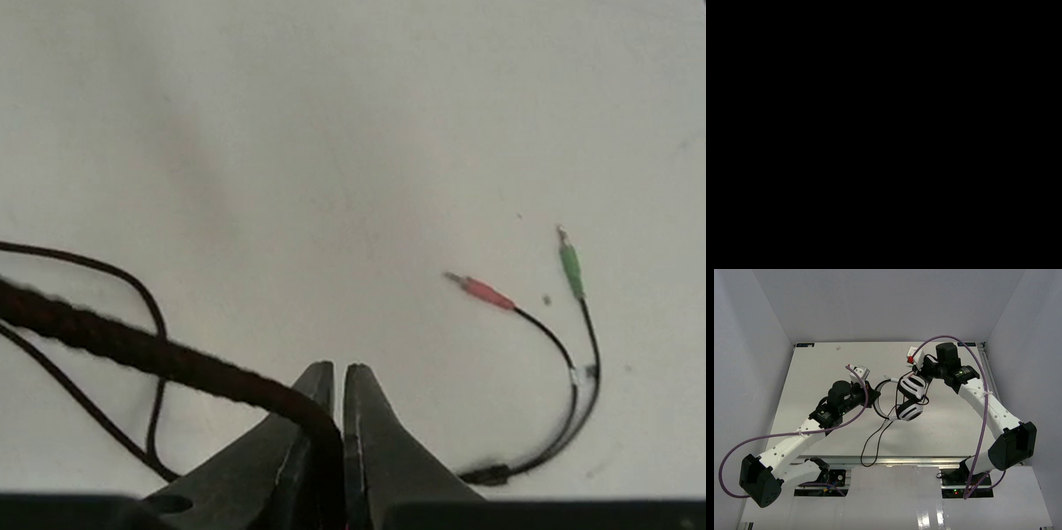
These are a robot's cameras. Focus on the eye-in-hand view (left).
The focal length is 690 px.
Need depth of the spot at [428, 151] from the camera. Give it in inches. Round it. 17
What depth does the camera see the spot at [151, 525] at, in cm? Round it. 4
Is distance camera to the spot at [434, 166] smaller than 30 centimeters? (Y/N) N
